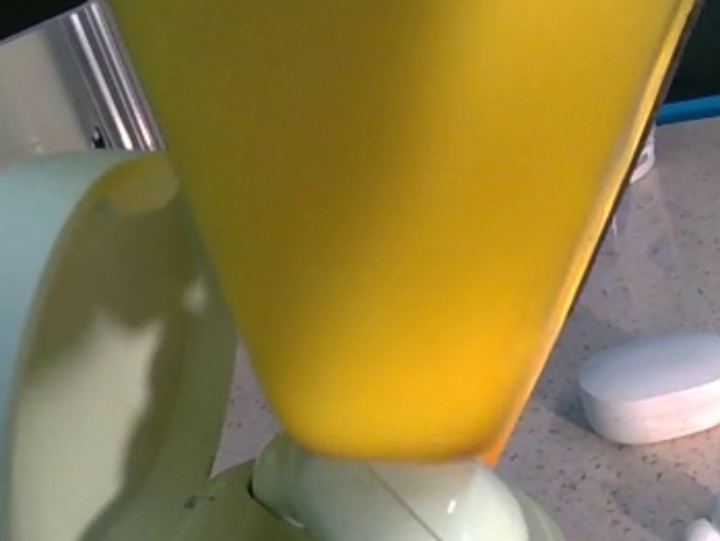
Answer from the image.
direct distance the closed white case at (661,389)–the pale green earbud at (411,527) ... 257 mm
lens-to-closed white case at (661,389) distance ... 293 mm
the surface at (622,316) depth estimate ... 387 mm
the surface at (19,32) z-depth ... 127 mm
farther object (the pale green earbud at (411,527) | the surface at (622,391)) ... the surface at (622,391)
camera-to-surface at (622,207) distance ... 495 mm
